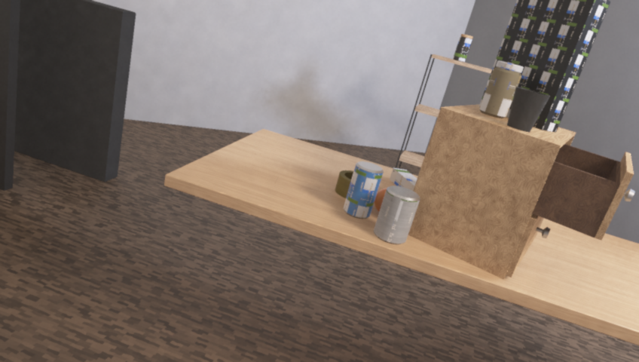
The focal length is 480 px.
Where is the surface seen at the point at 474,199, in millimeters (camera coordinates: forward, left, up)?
(1005, -326, -39)

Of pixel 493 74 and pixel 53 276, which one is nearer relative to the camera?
pixel 493 74

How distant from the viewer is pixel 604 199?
88.8 cm

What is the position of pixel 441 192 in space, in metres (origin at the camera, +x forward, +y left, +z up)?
(1.041, -0.265, -0.025)

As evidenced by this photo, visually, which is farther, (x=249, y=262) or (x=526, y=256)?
(x=249, y=262)

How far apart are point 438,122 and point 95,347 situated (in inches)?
44.51

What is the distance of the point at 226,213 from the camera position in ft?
7.88

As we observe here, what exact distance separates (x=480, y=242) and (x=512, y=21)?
1.786ft

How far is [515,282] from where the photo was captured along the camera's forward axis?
39.36 inches

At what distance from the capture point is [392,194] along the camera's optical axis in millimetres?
1001

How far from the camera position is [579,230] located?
3.015 feet

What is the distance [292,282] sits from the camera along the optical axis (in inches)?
76.62

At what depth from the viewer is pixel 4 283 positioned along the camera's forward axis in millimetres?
1519

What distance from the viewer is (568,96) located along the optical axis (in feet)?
3.52

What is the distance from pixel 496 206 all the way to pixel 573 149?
0.38 metres

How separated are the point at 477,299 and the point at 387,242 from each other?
1374 millimetres

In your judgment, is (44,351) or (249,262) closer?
(44,351)
